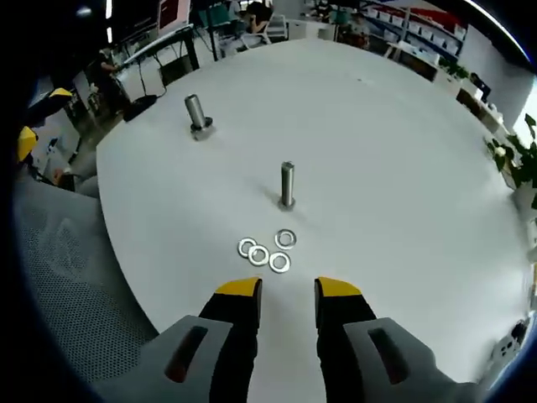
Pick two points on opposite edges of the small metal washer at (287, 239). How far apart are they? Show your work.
Real size: about 1.9 cm
Endpoints: (274, 239), (296, 239)
Size in the image = 296 - 274 = 22 px
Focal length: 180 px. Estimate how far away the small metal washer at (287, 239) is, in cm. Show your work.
Distance = focal length * real size / size in the image = 180 * 1.9 / 22 = 15.5 cm
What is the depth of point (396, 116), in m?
0.258
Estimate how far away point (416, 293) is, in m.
0.120
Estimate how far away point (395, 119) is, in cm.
25.2
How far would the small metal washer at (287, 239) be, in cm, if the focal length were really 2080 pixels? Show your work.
Distance = focal length * real size / size in the image = 2080 * 1.9 / 22 = 179.6 cm
